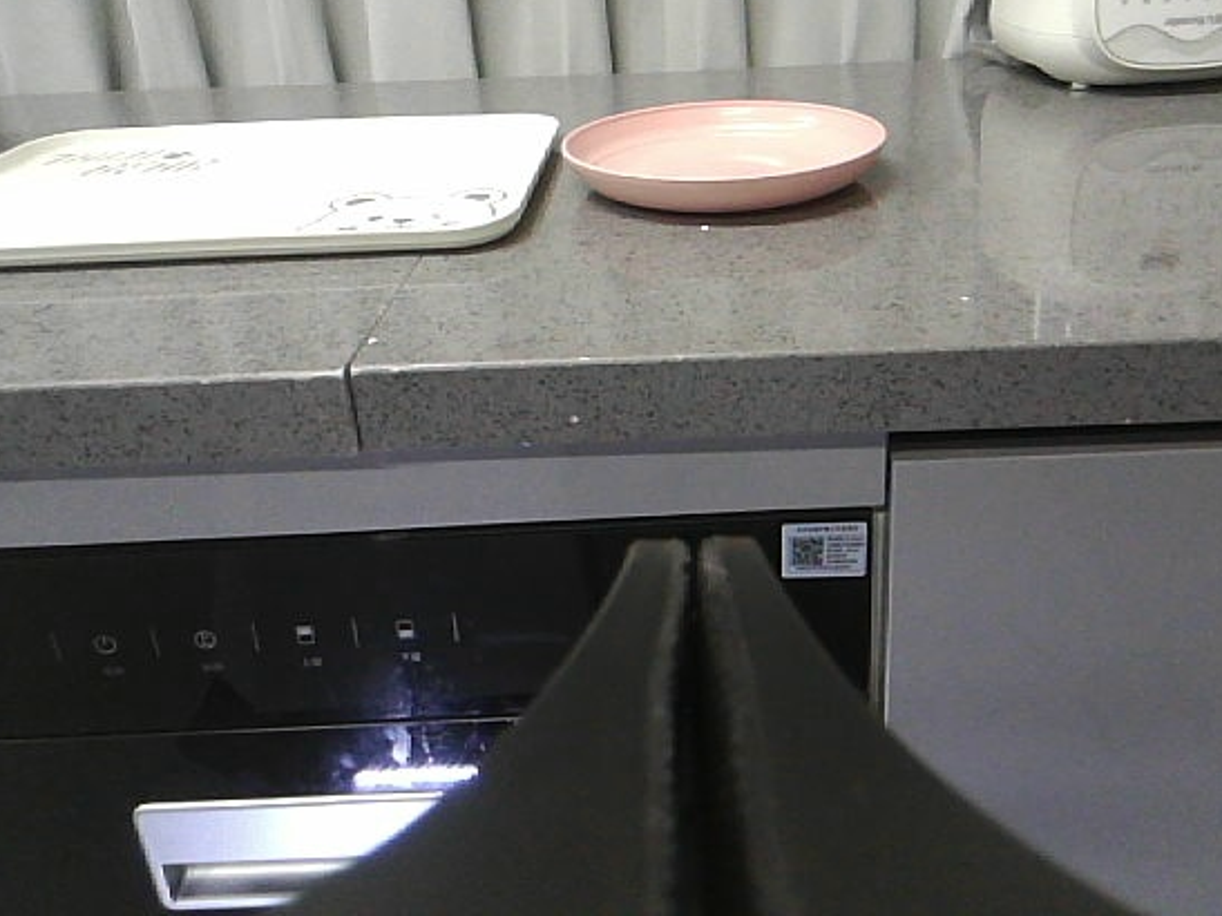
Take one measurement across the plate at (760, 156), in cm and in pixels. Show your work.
Real size ≈ 19.4 cm
Edge pixels: (564, 156), (876, 156)
Size in the image = 876 - 564 = 312 px
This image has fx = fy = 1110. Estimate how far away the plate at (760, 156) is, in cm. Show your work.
Depth = focal length · real size / size in the image = 1110 · 19.4 / 312 = 69.0 cm
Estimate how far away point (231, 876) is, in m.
0.600
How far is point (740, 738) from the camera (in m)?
0.083
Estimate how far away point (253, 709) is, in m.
0.551
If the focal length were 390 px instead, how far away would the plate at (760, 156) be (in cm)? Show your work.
Depth = focal length · real size / size in the image = 390 · 19.4 / 312 = 24.2 cm
